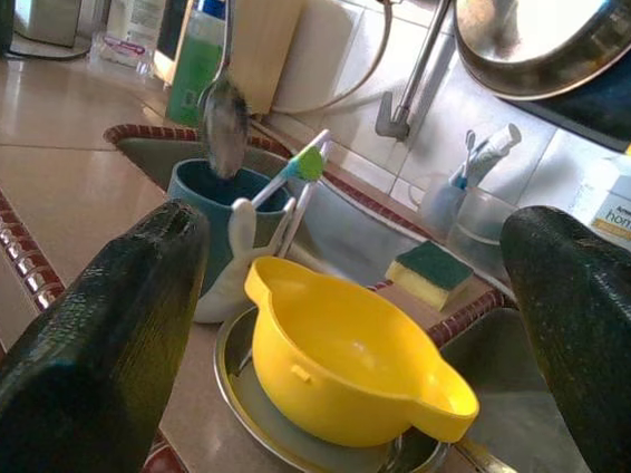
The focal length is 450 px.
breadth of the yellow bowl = 117 millimetres.
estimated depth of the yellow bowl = 274 millimetres.
